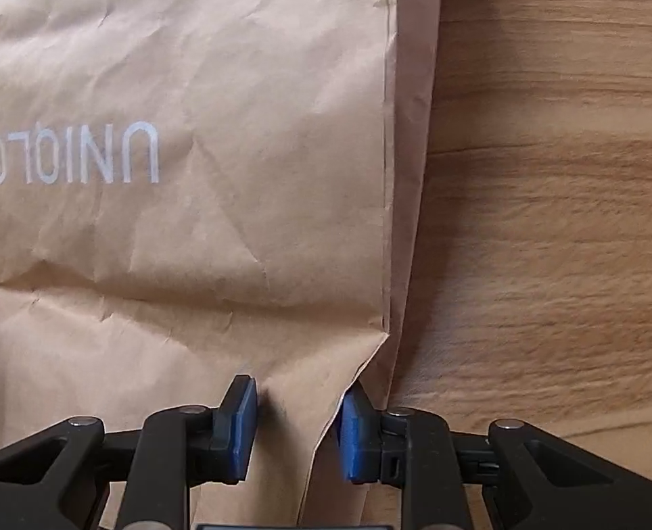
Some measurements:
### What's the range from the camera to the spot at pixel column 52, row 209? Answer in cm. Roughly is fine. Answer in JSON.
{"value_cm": 16}

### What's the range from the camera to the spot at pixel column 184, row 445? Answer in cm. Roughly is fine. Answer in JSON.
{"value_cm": 8}

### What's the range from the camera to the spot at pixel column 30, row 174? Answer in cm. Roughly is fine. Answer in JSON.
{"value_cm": 16}

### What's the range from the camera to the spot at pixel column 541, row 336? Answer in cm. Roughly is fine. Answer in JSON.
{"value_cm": 17}

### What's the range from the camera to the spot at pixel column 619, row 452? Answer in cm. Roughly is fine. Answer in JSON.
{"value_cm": 15}

